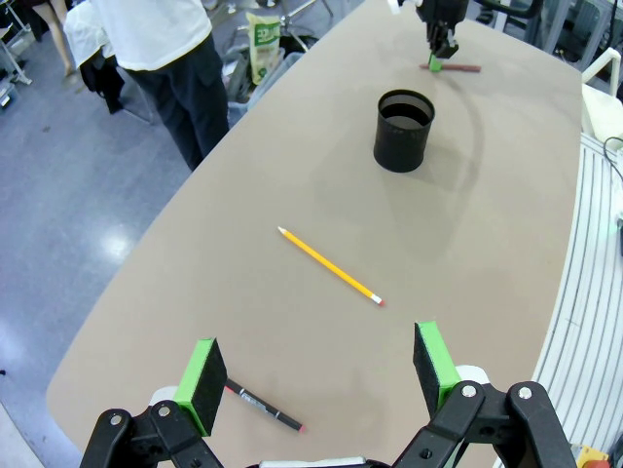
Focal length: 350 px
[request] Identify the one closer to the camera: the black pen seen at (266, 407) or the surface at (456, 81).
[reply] black pen seen at (266, 407)
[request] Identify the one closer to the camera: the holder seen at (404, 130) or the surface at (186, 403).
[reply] surface at (186, 403)
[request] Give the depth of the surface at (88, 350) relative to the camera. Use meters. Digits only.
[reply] 0.449
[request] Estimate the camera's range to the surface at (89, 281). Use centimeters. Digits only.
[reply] 155.3
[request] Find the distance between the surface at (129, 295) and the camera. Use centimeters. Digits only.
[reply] 48.3
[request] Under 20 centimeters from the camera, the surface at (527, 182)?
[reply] No.
